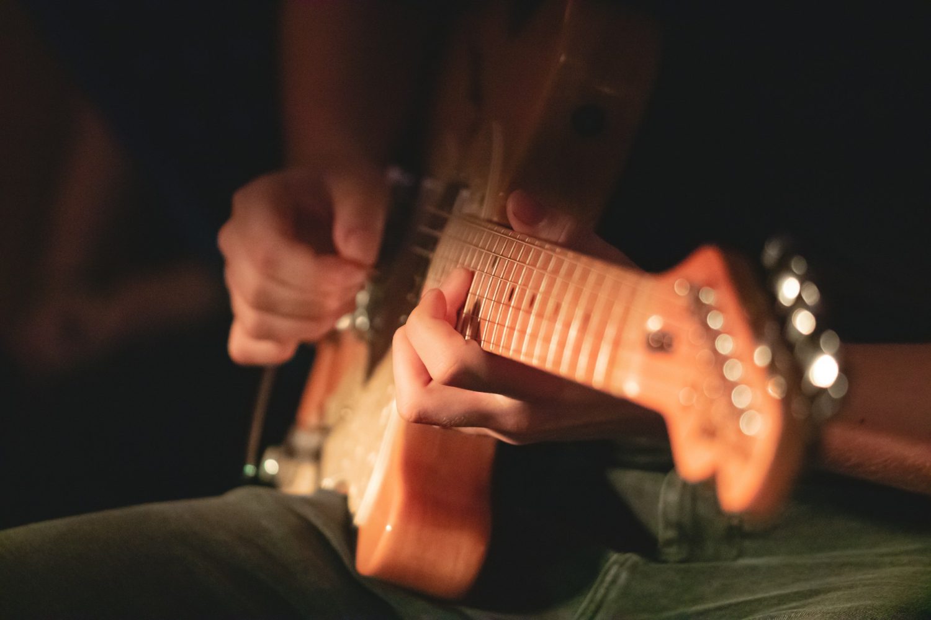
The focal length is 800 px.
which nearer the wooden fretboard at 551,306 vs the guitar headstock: guitar headstock
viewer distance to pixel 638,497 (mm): 429
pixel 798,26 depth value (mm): 344
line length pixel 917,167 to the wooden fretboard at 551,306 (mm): 170
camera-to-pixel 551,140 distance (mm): 380
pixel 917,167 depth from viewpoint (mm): 336
